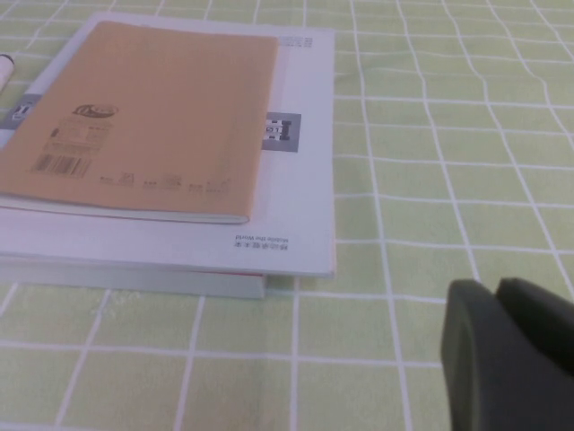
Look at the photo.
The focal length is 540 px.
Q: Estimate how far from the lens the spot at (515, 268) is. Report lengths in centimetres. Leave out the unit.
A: 29.0
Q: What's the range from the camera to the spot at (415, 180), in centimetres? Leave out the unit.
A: 34.3
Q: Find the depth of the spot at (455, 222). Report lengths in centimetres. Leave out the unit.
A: 31.5
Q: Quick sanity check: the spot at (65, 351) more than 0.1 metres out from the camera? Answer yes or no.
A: Yes.
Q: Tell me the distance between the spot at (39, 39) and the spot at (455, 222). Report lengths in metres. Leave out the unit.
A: 0.384
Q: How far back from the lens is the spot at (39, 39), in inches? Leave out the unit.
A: 18.7
